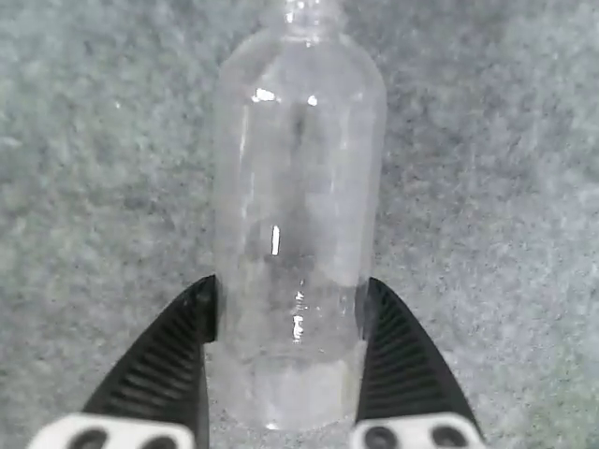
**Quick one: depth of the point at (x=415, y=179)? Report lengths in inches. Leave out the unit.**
5

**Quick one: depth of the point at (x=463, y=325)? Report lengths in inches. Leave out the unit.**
6

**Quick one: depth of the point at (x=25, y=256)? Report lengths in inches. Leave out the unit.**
5

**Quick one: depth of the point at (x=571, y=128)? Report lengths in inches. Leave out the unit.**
6

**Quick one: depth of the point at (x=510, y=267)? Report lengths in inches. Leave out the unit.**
6

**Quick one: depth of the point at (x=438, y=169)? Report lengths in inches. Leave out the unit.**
5

